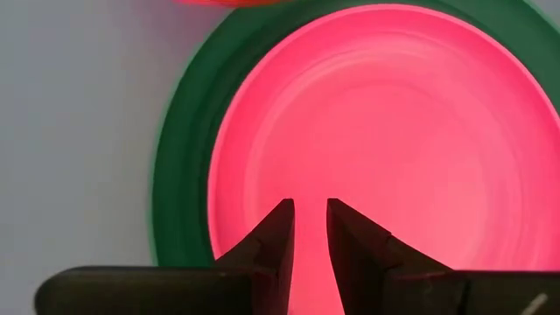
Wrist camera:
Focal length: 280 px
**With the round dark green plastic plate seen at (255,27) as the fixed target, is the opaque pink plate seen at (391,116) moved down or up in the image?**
up

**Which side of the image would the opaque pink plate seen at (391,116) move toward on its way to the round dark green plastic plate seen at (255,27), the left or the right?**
left

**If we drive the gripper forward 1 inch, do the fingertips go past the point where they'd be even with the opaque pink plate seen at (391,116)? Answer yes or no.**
no

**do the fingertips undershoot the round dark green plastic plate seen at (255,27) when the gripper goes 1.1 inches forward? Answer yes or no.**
yes

